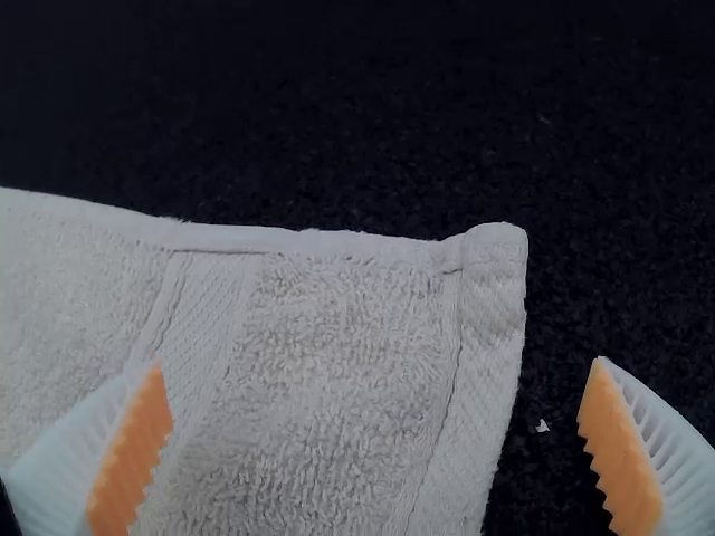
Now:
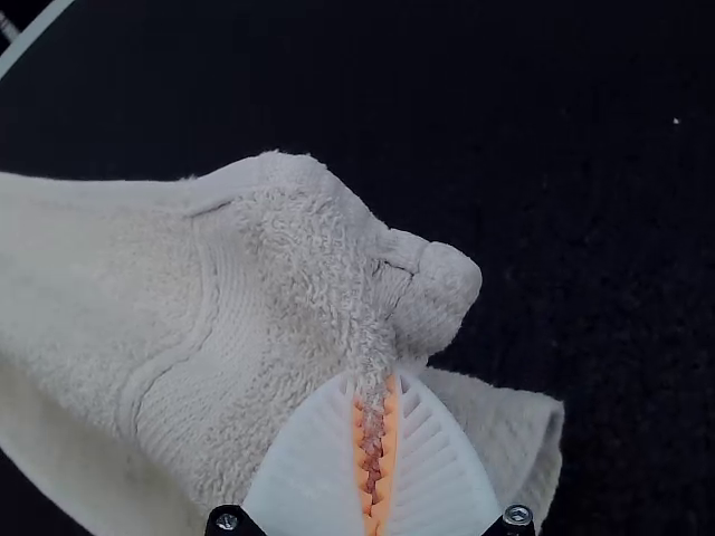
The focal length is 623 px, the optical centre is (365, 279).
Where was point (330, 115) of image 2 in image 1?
out of view
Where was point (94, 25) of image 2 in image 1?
out of view
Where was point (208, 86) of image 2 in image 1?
out of view
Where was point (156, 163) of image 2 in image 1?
out of view
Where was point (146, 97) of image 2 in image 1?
out of view
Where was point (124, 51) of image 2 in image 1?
out of view
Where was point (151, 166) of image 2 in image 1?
out of view
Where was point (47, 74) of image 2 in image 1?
out of view
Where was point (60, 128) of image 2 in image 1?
out of view
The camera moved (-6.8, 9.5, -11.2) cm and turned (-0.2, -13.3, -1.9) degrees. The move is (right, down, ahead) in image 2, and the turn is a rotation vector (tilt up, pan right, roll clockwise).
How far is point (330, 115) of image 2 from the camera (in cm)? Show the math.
In image 1: out of view, so can't triangulate
Estimated depth ~ 28.7 cm
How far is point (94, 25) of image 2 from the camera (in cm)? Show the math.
In image 1: out of view, so can't triangulate
Estimated depth ~ 54.0 cm
